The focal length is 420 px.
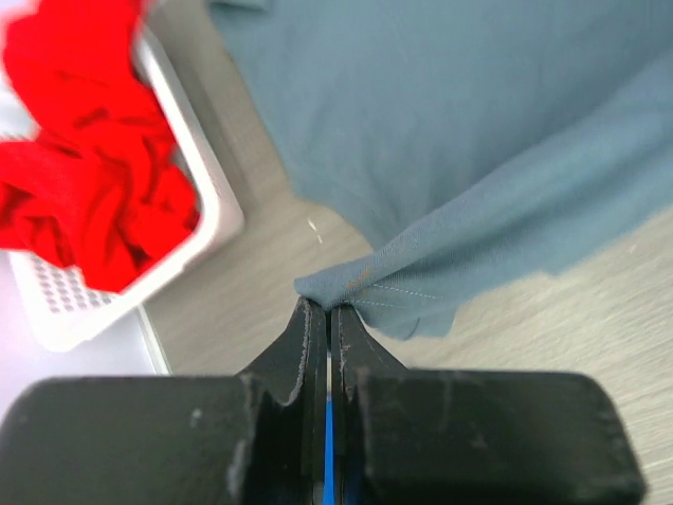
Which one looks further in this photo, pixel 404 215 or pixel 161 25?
pixel 161 25

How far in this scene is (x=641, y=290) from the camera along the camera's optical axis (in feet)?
1.025

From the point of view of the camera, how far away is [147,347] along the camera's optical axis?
506mm

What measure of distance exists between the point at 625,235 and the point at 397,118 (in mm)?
209

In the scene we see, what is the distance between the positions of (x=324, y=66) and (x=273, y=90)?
0.202ft

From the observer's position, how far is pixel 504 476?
30mm

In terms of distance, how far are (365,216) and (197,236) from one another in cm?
15.5

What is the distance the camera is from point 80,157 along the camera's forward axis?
0.363 m

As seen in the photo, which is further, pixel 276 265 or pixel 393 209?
pixel 276 265

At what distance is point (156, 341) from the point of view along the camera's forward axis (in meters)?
0.500

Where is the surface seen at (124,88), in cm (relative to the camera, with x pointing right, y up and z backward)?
(-18.9, 14.6, -36.7)

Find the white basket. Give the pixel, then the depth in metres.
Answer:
(214, 199), 0.348 metres

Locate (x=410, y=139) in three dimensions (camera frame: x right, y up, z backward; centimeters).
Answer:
(6.7, 10.3, -37.7)

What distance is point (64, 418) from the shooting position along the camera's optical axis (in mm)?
32

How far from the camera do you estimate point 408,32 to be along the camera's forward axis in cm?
37.2

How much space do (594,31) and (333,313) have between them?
34.1 cm

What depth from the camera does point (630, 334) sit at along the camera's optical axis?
31.4 cm

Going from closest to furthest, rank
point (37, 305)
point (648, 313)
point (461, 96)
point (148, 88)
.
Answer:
point (648, 313), point (461, 96), point (148, 88), point (37, 305)
